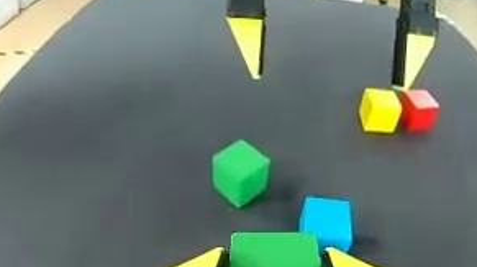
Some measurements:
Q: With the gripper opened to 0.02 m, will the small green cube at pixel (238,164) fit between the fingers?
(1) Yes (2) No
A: (2)
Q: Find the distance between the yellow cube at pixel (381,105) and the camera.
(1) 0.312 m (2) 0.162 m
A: (1)
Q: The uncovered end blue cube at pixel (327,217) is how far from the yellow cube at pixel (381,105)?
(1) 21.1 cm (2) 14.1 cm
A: (2)
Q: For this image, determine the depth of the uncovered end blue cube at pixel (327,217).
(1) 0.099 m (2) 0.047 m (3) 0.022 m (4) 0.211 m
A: (4)
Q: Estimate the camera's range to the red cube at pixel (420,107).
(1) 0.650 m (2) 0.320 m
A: (2)
